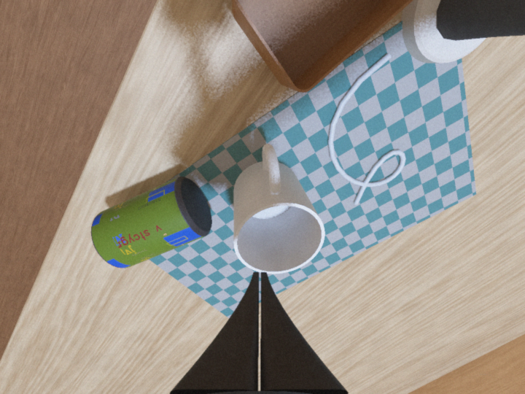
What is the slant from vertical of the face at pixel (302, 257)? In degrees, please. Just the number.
0
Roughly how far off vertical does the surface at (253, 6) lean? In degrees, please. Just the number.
90
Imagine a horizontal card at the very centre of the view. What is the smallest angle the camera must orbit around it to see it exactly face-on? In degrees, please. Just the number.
31
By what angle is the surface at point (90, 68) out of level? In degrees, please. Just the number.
0
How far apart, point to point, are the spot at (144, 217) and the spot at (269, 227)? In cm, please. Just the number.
15.1
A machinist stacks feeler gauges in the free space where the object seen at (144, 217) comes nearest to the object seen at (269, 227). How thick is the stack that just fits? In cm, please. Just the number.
3.1
